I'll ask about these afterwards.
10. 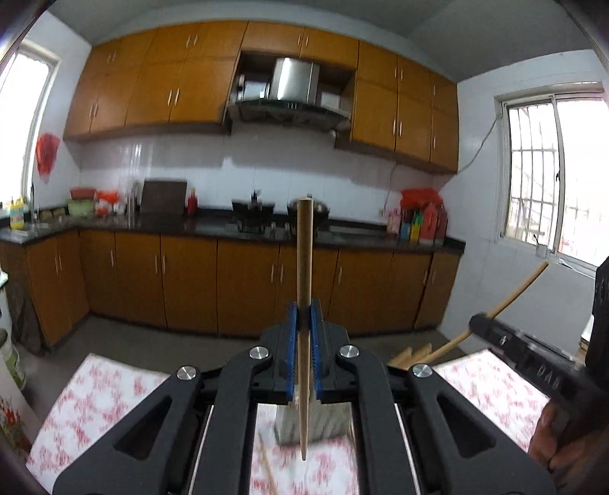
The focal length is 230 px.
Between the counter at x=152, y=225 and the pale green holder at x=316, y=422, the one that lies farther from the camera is the counter.
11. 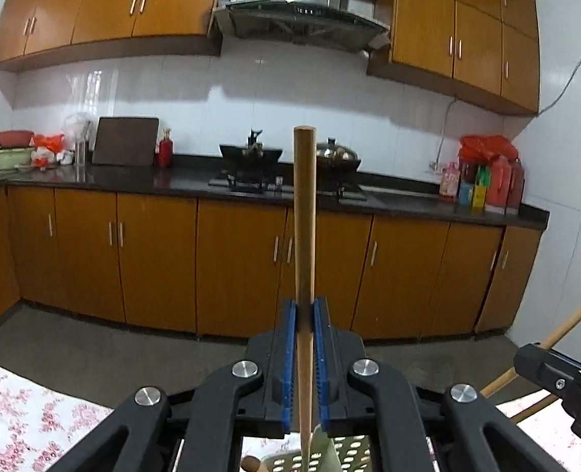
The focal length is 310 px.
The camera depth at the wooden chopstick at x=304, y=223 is 0.3 feet.
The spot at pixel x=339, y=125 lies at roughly 5.7 feet from the camera.
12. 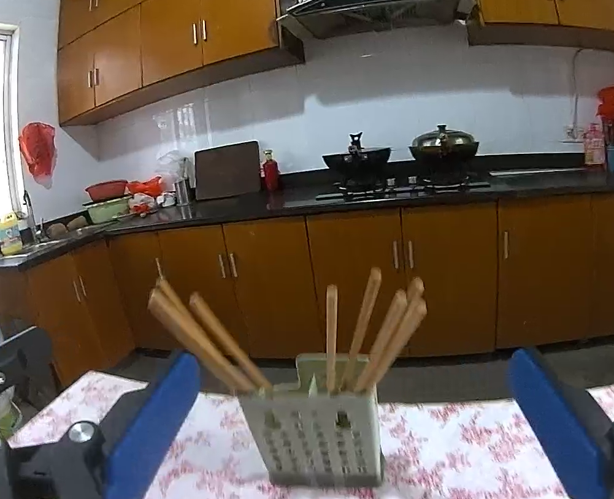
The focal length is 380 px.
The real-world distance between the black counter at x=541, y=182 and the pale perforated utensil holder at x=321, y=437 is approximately 4.6 feet.
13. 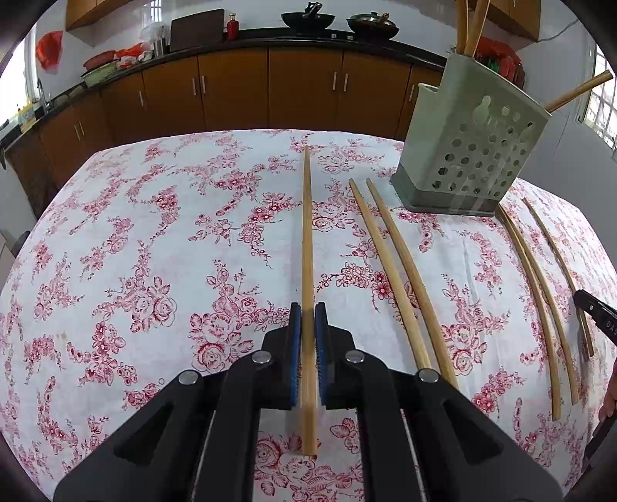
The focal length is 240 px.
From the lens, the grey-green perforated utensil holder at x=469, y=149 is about 0.5 feet away.
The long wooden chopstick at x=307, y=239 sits 0.5 feet from the camera.
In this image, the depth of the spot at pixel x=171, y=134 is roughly 3.7 feet.
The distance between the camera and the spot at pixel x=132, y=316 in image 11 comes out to 4.5 feet.
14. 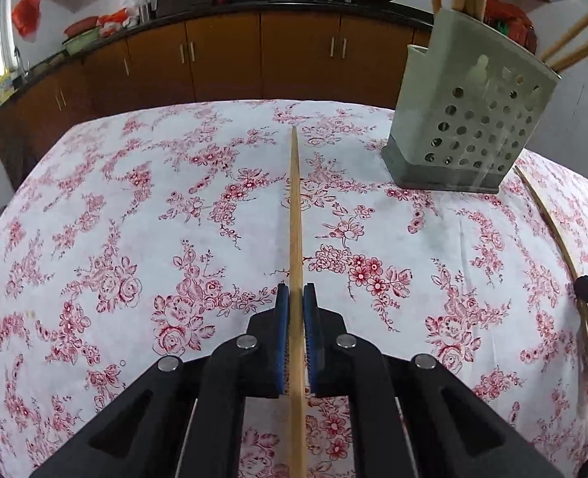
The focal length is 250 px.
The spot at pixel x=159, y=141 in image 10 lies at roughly 5.1 feet from the camera.
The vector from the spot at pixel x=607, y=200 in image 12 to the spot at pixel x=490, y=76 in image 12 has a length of 2.9 feet.
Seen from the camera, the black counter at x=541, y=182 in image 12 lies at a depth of 4.2 feet.
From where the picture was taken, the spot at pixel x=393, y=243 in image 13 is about 0.5 feet away.
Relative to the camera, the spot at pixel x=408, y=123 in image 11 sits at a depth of 5.7 feet.
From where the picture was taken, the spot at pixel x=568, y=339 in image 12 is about 4.3 feet away.
